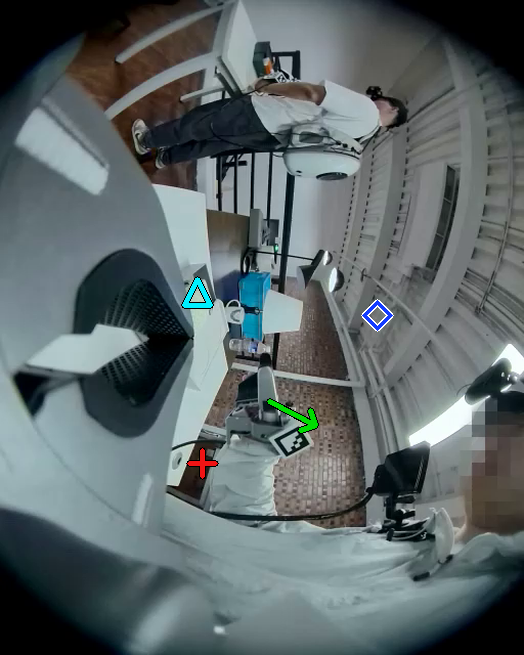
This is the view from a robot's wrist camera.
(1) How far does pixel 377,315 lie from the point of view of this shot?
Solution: 272 cm
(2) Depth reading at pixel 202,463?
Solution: 142 cm
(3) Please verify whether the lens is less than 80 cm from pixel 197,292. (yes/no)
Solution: yes
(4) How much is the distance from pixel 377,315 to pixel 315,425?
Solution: 241 cm
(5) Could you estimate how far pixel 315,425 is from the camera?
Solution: 191 cm
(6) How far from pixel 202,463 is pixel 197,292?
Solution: 207 cm
